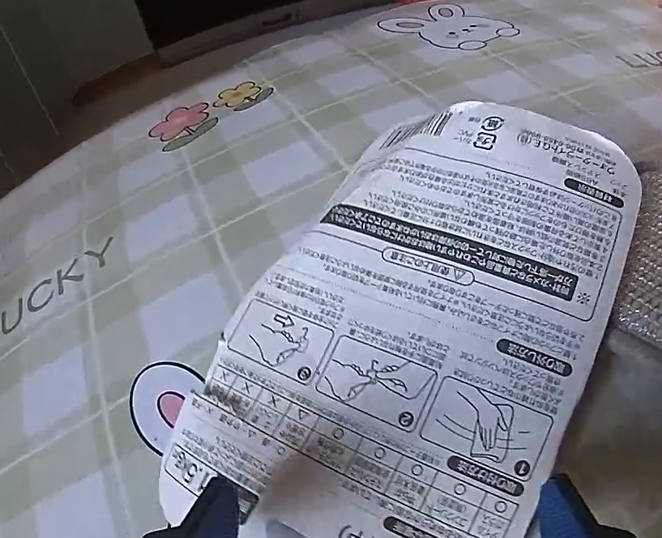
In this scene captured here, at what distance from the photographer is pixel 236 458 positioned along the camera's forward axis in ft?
0.452

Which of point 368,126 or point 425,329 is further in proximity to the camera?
point 368,126

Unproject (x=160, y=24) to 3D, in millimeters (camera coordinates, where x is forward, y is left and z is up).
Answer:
(1603, 633, 910)

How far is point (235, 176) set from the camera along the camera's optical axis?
24.3 cm

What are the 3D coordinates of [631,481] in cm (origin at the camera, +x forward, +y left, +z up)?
(11.1, -8.4, -5.7)

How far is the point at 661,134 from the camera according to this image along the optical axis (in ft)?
0.691

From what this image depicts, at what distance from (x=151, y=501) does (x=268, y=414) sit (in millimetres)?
50

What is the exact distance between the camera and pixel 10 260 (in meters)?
0.253

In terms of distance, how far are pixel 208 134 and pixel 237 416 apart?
0.622ft

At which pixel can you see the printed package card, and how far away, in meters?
[430,362], 0.135 meters

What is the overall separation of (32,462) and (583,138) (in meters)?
0.233

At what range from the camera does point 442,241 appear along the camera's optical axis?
0.149 metres

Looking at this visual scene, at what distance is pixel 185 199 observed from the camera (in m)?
0.241

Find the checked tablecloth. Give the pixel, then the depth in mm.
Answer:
[66,378], 182 mm

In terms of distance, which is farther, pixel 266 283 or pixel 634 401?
pixel 266 283

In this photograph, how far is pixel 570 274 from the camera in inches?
5.26

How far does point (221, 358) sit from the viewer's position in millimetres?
154

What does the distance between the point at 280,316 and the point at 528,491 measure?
0.089 meters
